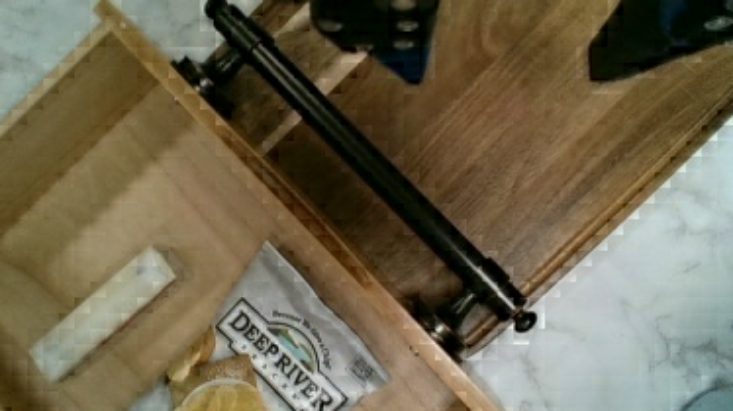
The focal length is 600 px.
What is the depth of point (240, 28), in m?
0.397
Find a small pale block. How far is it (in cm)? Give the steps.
Position in the image: (102, 314)
Endpoints: (38, 369), (165, 261)
Span in pixels = sqrt((165 - 38)^2 + (369 - 261)^2) = 167 px
Actual span: about 11.6 cm
Depth = focal length * actual span / span in pixels = 600 * 11.6 / 167 = 41.7 cm
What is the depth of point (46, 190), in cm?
46.2
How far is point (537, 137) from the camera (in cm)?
45.0
